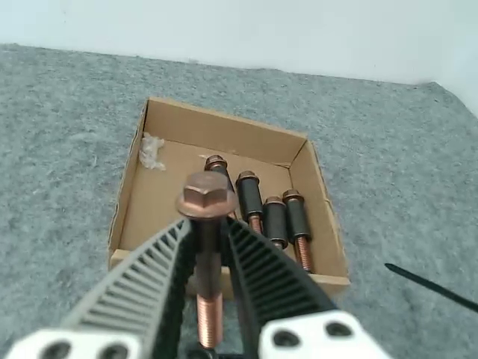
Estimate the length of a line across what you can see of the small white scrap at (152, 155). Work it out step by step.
Actual size ≈ 2.8 cm
Edge pixels: (152, 136), (152, 169)
Size in the image = 169 − 136 = 33 px
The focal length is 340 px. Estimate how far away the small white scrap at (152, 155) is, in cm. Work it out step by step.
Depth = focal length × actual size / size in the image = 340 × 2.8 / 33 = 28.8 cm
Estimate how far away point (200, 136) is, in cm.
31.5
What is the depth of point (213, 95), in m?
0.407
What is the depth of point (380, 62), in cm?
56.3
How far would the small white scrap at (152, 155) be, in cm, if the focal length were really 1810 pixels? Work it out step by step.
Depth = focal length × actual size / size in the image = 1810 × 2.8 / 33 = 153.6 cm
